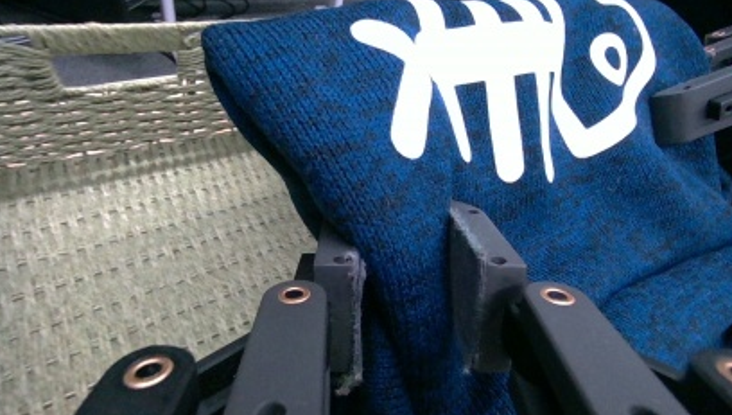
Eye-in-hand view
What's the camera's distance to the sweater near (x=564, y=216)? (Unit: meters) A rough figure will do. 0.12
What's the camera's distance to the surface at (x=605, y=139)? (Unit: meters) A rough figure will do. 0.14
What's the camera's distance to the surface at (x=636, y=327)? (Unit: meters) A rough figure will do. 0.11
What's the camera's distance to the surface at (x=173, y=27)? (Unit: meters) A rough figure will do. 0.28
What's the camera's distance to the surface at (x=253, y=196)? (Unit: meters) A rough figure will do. 0.35
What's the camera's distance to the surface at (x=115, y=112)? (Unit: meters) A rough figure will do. 0.31
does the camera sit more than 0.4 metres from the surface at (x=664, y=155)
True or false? False
